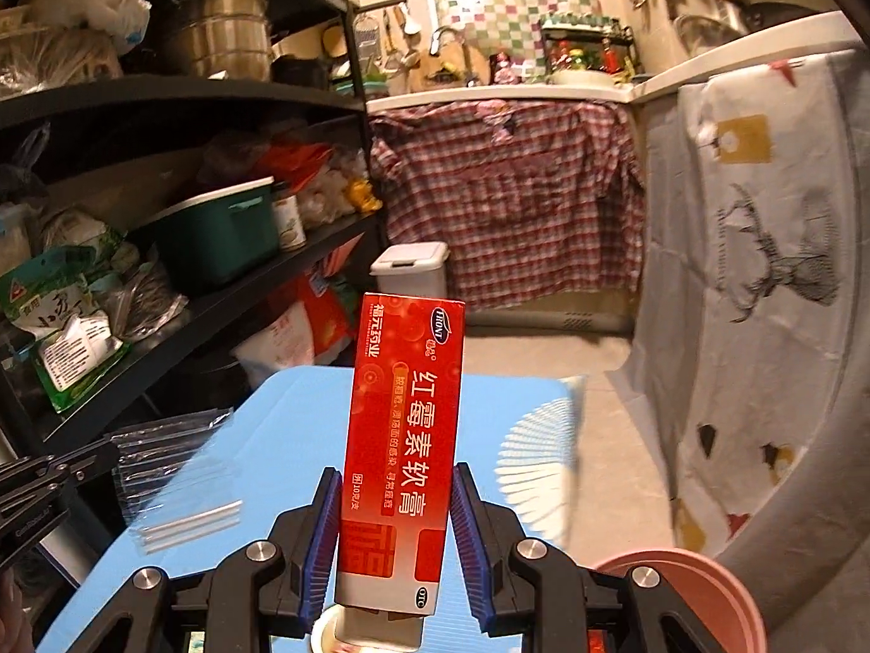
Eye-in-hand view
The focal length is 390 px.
Q1. width of the red box (millimeters)?
A1. 32 millimeters or so.

